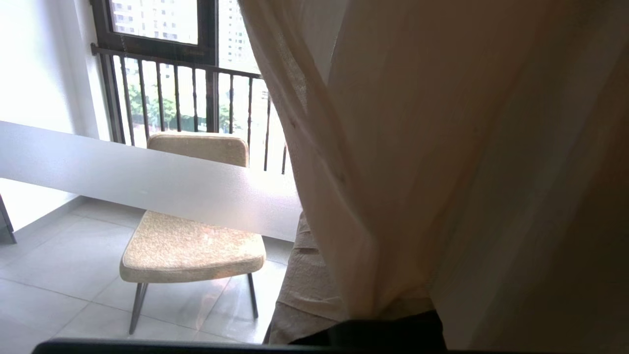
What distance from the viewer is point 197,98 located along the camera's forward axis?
209.0 centimetres

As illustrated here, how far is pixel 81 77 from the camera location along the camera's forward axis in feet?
6.699

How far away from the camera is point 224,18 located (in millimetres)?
1912

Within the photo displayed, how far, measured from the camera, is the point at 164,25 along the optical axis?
1996 mm

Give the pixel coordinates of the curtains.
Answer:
(442, 147)

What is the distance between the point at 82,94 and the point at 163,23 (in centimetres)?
72.8

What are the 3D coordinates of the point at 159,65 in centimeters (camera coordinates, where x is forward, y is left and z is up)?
(205.8, 103.1, 76.6)

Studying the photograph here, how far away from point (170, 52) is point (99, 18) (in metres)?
0.499

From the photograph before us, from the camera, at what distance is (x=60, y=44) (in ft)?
6.346

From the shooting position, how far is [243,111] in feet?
6.751

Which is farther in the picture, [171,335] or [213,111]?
[213,111]

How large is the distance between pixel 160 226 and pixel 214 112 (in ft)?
2.792

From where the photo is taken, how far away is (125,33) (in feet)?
6.691

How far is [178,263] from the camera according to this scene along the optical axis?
4.575ft

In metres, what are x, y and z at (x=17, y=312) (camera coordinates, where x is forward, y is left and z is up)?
(1.540, 1.457, -0.631)

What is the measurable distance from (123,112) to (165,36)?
0.639 m

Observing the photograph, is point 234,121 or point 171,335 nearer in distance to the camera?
point 171,335
